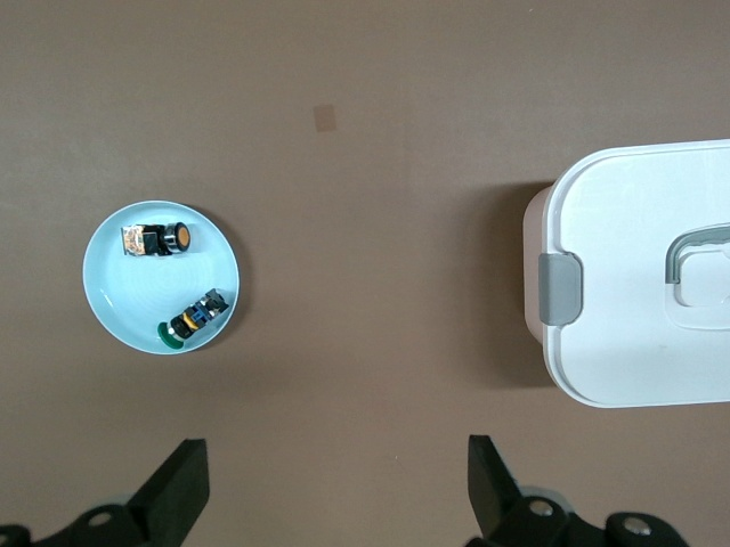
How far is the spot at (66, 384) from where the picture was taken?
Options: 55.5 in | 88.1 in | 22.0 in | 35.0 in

22.0 in

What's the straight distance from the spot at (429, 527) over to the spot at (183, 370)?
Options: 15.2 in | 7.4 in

15.2 in

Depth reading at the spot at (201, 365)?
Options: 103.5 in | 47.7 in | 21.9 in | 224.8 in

21.9 in

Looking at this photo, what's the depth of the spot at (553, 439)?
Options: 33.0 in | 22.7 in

22.7 in

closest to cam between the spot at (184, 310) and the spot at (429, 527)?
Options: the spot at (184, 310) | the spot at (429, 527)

the spot at (184, 310)

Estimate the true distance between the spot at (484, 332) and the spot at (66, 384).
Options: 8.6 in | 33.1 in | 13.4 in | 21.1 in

21.1 in

